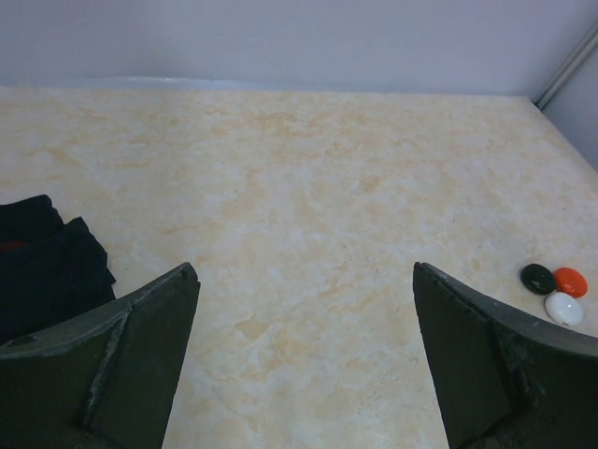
Query: I need to know if the spot at <272, 315> is closer than 23 centimetres to the camera.
Result: No.
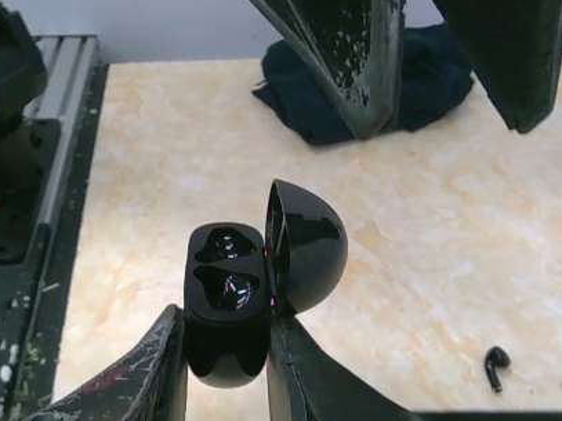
Query: I need to know if the spot at <134, 240> is closer than 30 centimetres to the camera.
Result: No.
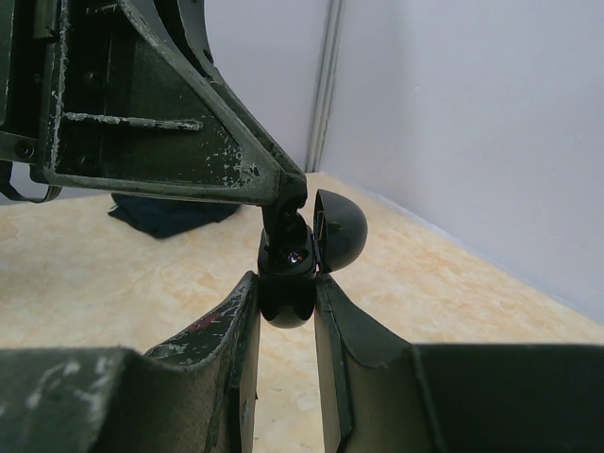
Query: I need to know if the spot at <151, 89> is closer than 20 centimetres to the camera.
Result: Yes.
